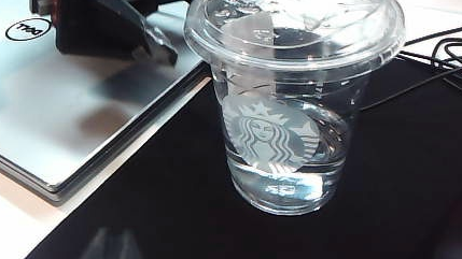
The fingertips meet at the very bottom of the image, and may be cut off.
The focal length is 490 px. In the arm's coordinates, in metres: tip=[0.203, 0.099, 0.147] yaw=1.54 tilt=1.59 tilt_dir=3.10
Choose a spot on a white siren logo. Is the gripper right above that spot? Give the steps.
White siren logo: pixel (269, 134)
Going straight down, the gripper lands: below the picture
Offset right in the picture: about 0.052 m
Offset up in the picture: about 0.112 m
Picture right, in the arm's axes = (cos(yaw), sin(yaw)) = (cos(1.54), sin(1.54)) = (0.031, 1.000)
Picture up, in the arm's axes = (-sin(yaw), cos(yaw)) = (-1.000, 0.031)
Move = offset right * picture right + offset up * picture up = 0.052 * (0.031, 1.000) + 0.112 * (-1.000, 0.031) = (-0.110, 0.055) m
Target = tip + move = (0.203, 0.099) + (-0.110, 0.055) = (0.093, 0.154) m
Length of the move = sqrt((-0.110)^2 + 0.055^2) = 0.123 m
Lined up (within 0.02 m)? 0.123 >= 0.02, so no
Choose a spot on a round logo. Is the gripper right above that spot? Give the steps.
Round logo: pixel (28, 30)
Going straight down, the gripper lands: below the picture
Offset right in the picture: about -0.121 m
Offset up in the picture: about 0.317 m
Picture right, in the arm's axes = (cos(yaw), sin(yaw)) = (cos(1.54), sin(1.54)) = (0.031, 1.000)
Picture up, in the arm's axes = (-sin(yaw), cos(yaw)) = (-1.000, 0.031)
Move = offset right * picture right + offset up * picture up = -0.121 * (0.031, 1.000) + 0.317 * (-1.000, 0.031) = (-0.321, -0.111) m
Target = tip + move = (0.203, 0.099) + (-0.321, -0.111) = (-0.118, -0.012) m
Length of the move = sqrt((-0.321)^2 + (-0.111)^2) = 0.340 m
Lined up (within 0.02 m)? 0.340 >= 0.02, so no
